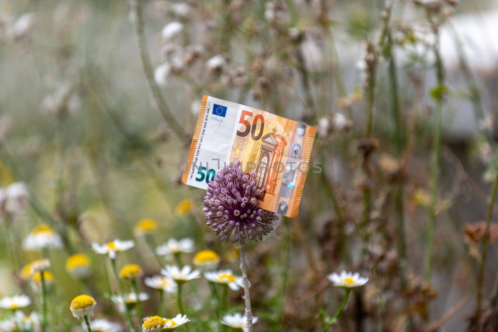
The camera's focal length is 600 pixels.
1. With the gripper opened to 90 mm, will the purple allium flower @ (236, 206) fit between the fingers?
Yes.
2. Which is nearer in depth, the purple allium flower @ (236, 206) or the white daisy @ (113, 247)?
The purple allium flower.
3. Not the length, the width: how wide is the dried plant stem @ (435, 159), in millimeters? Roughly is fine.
Roughly 5 mm.
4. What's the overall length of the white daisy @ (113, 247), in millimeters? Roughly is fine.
Roughly 42 mm.
